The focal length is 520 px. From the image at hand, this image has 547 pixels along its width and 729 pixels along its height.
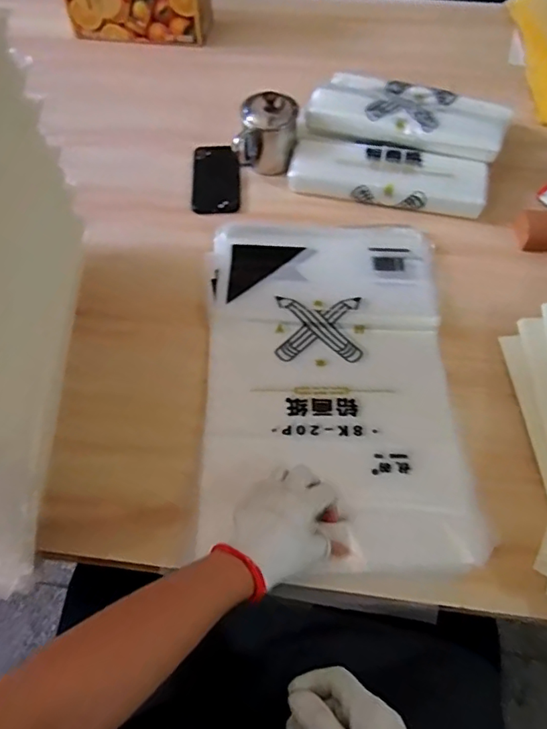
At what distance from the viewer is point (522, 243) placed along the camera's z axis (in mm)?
741

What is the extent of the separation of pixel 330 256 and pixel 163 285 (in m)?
0.235

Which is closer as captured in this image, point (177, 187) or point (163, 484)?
point (163, 484)

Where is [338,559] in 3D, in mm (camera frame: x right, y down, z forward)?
(68, 202, 541)

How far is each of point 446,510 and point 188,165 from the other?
64.8 centimetres

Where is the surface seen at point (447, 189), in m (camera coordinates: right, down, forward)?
(0.253, -0.254, 0.763)

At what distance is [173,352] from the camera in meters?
0.658

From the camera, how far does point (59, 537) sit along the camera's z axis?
55.2 centimetres

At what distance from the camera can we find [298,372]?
2.138ft

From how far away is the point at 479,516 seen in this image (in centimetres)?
56.0

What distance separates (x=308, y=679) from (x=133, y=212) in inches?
23.76

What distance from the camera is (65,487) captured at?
572mm

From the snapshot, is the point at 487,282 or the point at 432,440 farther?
the point at 487,282

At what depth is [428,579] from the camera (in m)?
0.538

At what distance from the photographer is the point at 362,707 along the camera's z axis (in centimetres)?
41.5

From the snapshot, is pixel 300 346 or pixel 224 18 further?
pixel 224 18

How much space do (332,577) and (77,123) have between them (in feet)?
2.380

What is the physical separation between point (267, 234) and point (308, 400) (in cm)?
27.2

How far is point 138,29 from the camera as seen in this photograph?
97.2cm

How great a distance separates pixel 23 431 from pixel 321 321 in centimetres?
37.2

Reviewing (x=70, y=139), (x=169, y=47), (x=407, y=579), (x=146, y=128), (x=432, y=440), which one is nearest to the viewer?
(x=407, y=579)

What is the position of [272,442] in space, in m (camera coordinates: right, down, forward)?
(-0.001, 0.090, 0.602)

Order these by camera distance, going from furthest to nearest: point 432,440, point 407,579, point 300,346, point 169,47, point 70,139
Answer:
point 169,47, point 70,139, point 300,346, point 432,440, point 407,579
